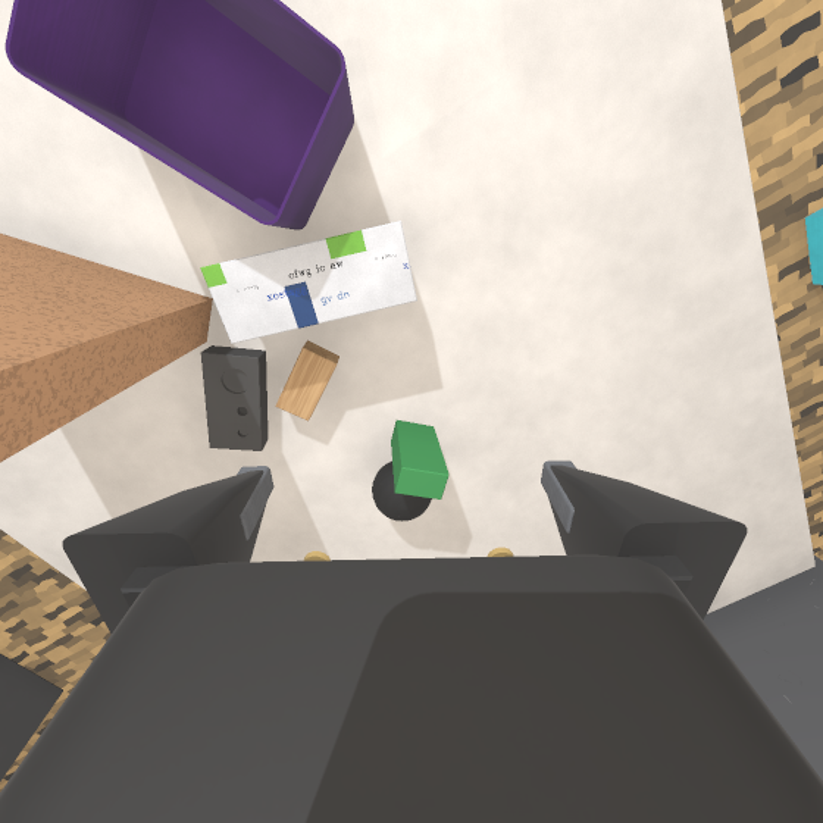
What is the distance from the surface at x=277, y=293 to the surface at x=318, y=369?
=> Approx. 0.07 m
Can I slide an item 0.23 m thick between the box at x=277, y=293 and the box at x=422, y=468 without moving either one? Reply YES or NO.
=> NO
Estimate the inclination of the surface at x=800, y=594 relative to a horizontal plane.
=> Approx. 90°
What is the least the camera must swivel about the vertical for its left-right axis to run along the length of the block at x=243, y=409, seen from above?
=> Approx. 83°
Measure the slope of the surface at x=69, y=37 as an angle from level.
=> Approx. 90°
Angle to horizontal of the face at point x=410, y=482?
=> Approx. 0°
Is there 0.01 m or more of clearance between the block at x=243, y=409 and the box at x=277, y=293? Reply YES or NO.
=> YES
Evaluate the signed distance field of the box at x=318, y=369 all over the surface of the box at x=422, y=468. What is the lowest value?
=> Approx. 0.07 m
